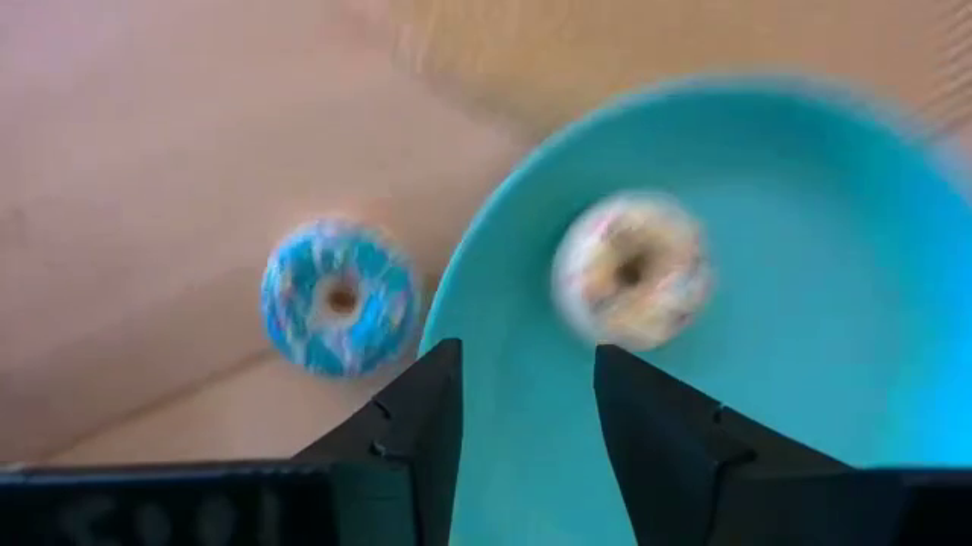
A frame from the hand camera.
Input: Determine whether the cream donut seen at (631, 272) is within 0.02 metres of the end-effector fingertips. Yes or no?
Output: no
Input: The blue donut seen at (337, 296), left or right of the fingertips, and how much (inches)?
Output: left 2.3 inches
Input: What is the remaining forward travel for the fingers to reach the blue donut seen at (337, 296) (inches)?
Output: 1.8 inches
